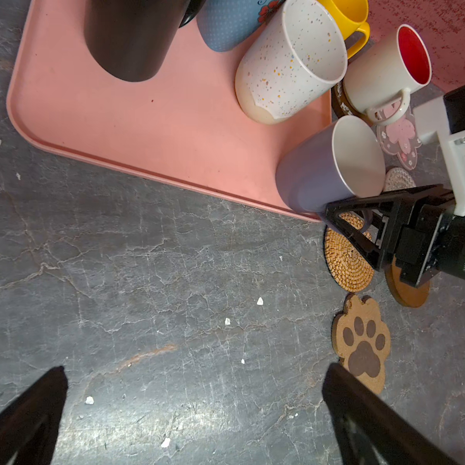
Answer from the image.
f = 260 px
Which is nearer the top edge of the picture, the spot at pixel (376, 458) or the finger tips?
the finger tips

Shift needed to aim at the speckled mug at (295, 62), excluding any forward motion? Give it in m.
0.096 m right and 0.109 m up

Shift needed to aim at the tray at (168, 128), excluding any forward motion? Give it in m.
0.025 m left and 0.053 m up

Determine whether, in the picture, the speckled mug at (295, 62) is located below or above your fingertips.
above

